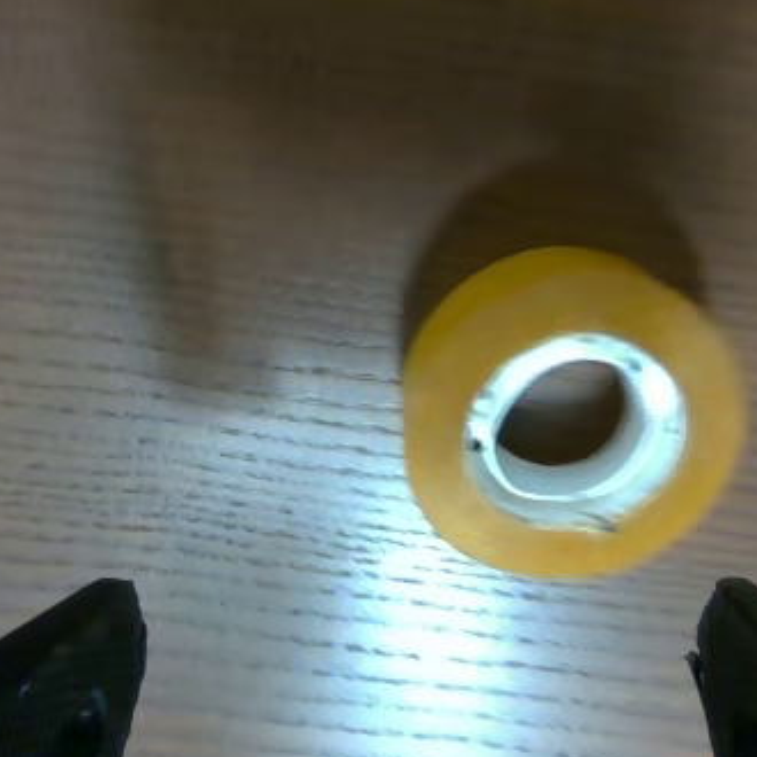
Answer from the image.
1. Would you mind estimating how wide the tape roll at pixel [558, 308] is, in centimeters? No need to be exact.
Around 6 centimeters, I'd say.
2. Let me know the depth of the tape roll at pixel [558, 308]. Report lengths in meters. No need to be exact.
0.12 meters.
